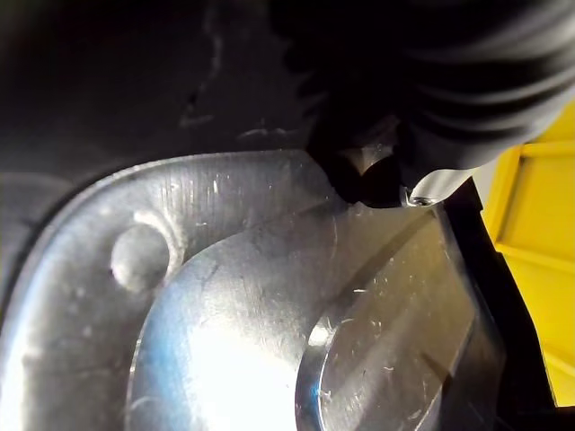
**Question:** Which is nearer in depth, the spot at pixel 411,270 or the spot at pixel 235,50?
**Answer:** the spot at pixel 235,50

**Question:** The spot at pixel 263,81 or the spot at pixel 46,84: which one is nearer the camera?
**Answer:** the spot at pixel 46,84

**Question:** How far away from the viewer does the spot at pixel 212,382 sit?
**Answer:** 8.2cm

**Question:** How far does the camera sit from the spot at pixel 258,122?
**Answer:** 8.3cm

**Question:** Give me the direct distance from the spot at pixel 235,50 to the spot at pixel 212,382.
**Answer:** 9.2cm

